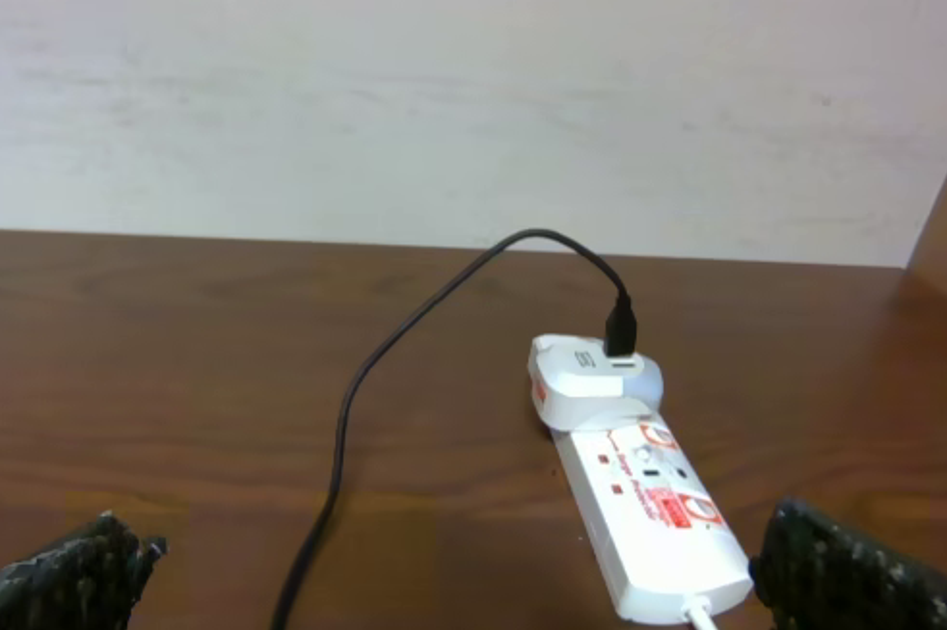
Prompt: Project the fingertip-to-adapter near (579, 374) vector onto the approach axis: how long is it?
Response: 24 centimetres

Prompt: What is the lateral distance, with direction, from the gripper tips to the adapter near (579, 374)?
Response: right: 8 centimetres

